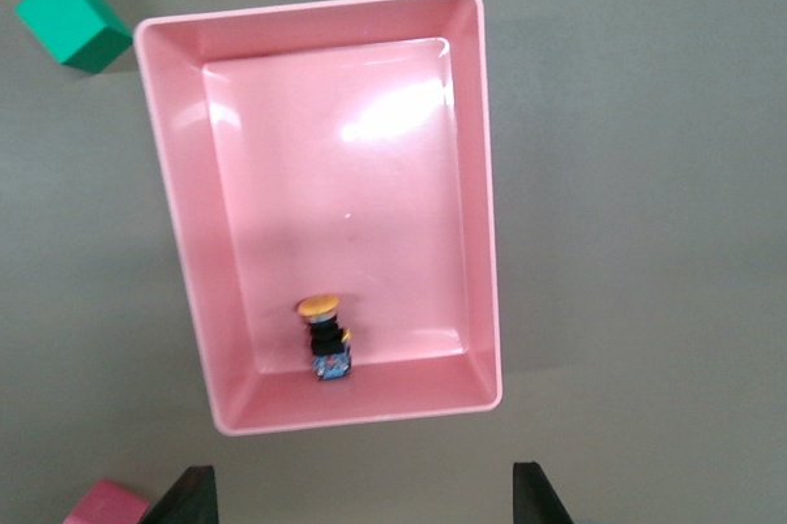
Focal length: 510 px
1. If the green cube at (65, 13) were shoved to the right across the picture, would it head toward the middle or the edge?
The middle.
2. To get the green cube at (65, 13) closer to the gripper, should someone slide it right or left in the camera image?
Right.
